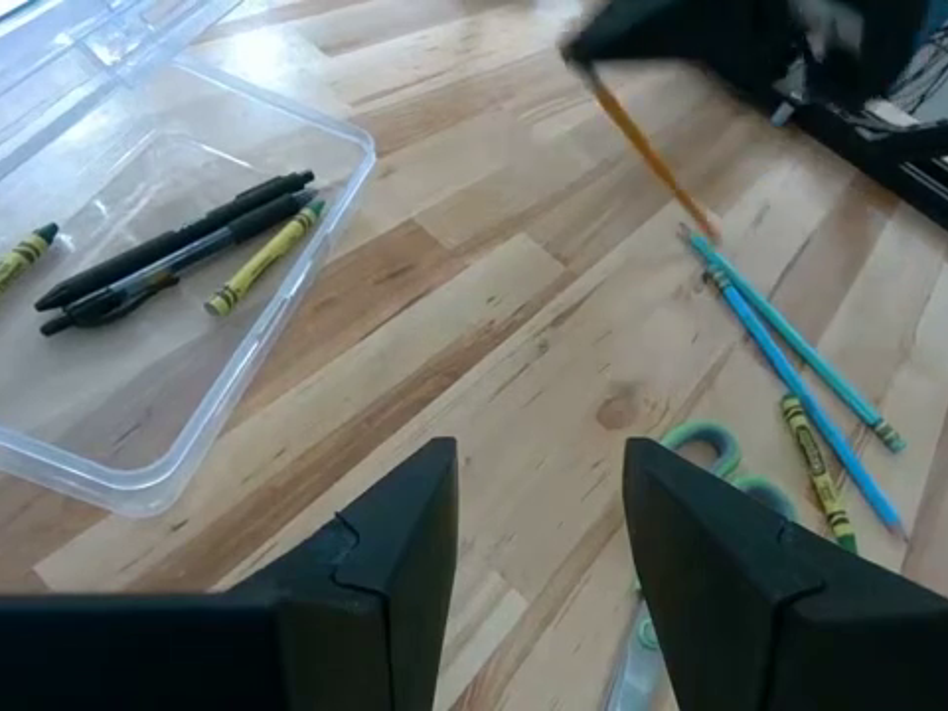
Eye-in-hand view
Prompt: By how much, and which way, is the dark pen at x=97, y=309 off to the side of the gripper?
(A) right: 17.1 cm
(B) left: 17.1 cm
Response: B

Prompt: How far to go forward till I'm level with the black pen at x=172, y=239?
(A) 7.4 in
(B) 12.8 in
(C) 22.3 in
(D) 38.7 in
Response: A

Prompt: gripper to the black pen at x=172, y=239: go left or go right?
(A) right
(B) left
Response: B

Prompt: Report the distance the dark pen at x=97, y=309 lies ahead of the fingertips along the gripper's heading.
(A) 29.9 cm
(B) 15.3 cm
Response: B

